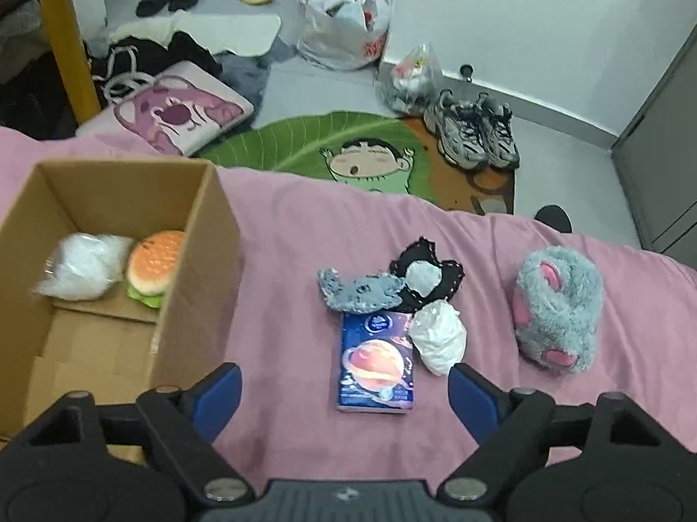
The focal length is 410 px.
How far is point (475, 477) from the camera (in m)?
0.064
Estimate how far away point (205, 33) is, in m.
1.193
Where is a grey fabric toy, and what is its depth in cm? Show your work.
Pixel: (373, 293)
Edge pixels: (320, 289), (399, 295)
Size in pixels = √((399 - 320)² + (295 - 289)²) = 79 px
Physical size ≈ 5.7 cm
Distance = focal length × physical size / size in pixels = 410 × 5.7 / 79 = 29.6 cm
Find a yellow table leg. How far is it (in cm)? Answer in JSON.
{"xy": [73, 55], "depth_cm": 67.4}
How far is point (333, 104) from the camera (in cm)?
109.8
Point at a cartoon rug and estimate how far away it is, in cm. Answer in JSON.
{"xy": [370, 152], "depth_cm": 101.2}
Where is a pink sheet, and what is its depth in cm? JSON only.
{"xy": [660, 345], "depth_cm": 31.7}
